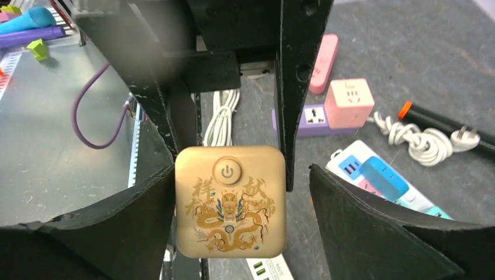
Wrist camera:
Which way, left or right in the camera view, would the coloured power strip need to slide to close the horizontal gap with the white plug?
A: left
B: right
B
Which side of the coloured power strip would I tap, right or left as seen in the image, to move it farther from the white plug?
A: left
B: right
B
